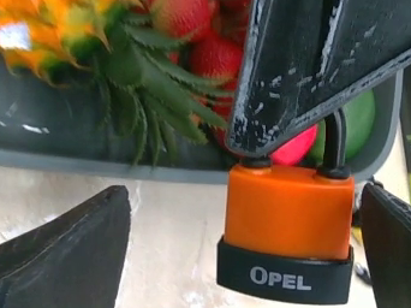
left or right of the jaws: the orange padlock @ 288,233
Right
